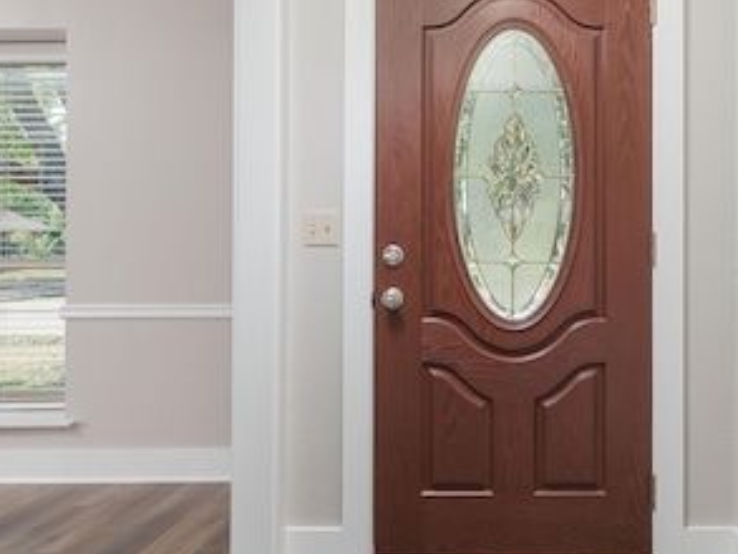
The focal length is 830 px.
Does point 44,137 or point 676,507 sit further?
point 44,137

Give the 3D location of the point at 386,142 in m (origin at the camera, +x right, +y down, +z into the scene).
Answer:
(0.06, -0.43, 2.66)

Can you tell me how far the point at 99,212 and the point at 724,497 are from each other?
116 inches

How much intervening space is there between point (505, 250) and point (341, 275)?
527 millimetres

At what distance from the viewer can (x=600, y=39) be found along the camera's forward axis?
100 inches

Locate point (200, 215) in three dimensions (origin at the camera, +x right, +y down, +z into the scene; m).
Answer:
(-0.74, -0.29, 3.98)

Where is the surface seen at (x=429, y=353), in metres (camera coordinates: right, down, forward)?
(0.20, 0.24, 2.68)

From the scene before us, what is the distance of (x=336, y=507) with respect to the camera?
2.73m

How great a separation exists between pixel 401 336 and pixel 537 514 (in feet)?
2.35

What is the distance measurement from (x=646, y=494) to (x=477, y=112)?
1.34 meters

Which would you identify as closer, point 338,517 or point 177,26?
point 338,517

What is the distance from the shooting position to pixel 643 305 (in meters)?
2.56

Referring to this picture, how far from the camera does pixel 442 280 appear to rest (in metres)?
2.67

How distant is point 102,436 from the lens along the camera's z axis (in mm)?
4110

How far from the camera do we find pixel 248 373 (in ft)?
8.64

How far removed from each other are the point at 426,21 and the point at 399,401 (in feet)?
3.98

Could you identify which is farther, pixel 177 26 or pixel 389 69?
pixel 177 26

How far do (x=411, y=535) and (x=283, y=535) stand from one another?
1.30 feet

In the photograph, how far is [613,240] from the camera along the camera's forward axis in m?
2.58

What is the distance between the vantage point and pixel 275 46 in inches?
102

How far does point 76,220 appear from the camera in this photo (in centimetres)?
409
